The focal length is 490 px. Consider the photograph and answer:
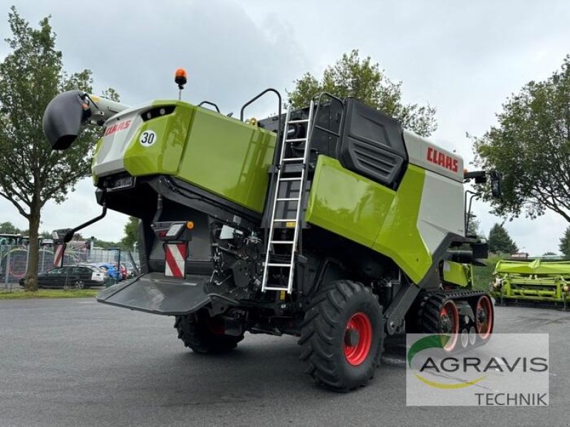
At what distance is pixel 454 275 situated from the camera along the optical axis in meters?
7.69

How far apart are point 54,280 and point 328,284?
771 inches

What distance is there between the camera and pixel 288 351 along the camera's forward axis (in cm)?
722

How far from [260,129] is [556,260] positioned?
15.1 metres

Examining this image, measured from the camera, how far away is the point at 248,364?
632 centimetres

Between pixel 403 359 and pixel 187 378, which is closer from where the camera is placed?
pixel 187 378

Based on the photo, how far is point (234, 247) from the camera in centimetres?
473

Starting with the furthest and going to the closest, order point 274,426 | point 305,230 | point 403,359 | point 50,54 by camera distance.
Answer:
point 50,54
point 403,359
point 305,230
point 274,426

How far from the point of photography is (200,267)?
492 centimetres

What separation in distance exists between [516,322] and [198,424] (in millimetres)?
9737

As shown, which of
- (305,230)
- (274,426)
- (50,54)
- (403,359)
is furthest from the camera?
(50,54)

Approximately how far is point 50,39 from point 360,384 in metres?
18.2

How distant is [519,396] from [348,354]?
182 cm

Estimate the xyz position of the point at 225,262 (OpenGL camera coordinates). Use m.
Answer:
(-0.56, -0.46, -4.58)

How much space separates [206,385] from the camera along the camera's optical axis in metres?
5.27

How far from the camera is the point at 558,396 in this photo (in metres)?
5.09

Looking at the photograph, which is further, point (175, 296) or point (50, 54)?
point (50, 54)

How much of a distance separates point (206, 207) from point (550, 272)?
42.5 ft

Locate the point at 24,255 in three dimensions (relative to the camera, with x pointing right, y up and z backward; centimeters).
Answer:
(-1217, -195, -2283)

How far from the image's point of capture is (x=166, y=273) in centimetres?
486

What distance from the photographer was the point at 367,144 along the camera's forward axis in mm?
5418

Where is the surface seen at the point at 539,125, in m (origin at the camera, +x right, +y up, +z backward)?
(11.64, 4.03, -22.39)

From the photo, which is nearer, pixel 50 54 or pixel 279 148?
pixel 279 148
